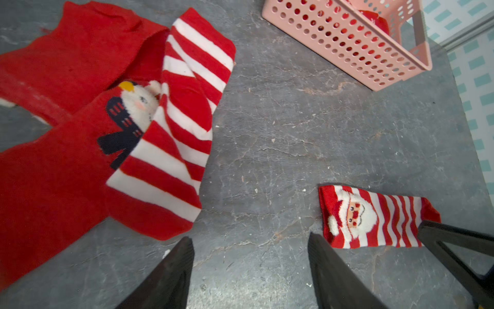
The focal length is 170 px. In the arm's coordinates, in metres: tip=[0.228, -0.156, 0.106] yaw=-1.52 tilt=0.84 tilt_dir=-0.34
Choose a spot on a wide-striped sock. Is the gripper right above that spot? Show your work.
Wide-striped sock: at (181, 128)
Going straight down, the gripper lands at: (214, 227)
Gap right in the picture: about -0.042 m
Gap up in the picture: about 0.088 m
Picture right, in the arm's axes = (cos(yaw), sin(yaw)) = (cos(-1.52), sin(-1.52)) = (0.051, -0.999)
Picture up, in the arm's axes = (-sin(yaw), cos(yaw)) = (0.999, 0.051)
Move = gap right * picture right + gap up * picture up = -0.042 * (0.051, -0.999) + 0.088 * (0.999, 0.051) = (0.086, 0.046) m
Goal = tip + move = (0.228, -0.156) + (0.086, 0.046) = (0.314, -0.110) m
Length of the move = sqrt(0.086^2 + 0.046^2) = 0.098 m
Lined up (within 0.02 m)? 0.098 >= 0.02, so no
